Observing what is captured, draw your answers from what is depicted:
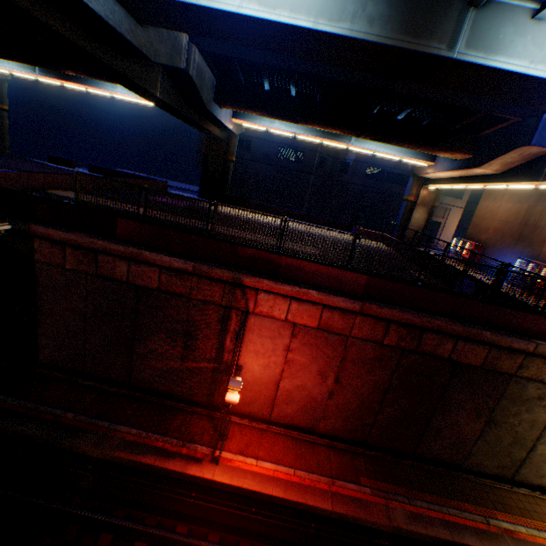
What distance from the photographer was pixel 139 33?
33.5 ft

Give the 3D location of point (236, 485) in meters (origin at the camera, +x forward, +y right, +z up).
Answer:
(9.28, -1.20, -6.99)

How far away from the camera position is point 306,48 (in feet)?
30.7

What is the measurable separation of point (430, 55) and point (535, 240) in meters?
18.8

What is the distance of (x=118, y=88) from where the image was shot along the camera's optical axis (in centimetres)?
2421

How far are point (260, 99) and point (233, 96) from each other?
1793 millimetres

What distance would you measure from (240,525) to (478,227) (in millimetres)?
29268

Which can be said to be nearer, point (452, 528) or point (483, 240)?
point (452, 528)

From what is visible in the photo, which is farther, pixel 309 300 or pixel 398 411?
pixel 398 411

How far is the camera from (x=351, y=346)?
10.4 meters

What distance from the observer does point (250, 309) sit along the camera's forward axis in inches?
406

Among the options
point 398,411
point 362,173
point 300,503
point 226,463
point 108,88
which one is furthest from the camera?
point 362,173

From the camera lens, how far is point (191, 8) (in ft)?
27.8

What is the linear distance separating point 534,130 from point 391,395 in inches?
592

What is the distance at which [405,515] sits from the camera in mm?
9499

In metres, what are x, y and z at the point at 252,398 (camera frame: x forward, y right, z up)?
(11.49, -0.84, -5.13)

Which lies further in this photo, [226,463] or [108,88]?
[108,88]

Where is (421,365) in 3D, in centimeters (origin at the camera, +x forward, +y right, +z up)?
(1039, 548, -341)

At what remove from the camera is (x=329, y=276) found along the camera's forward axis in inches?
390

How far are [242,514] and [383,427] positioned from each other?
19.8 feet

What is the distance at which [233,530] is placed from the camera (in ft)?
30.3

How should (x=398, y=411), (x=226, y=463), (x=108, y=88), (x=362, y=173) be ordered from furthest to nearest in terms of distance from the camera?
(x=362, y=173) → (x=108, y=88) → (x=398, y=411) → (x=226, y=463)

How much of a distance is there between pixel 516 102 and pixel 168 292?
14.1m
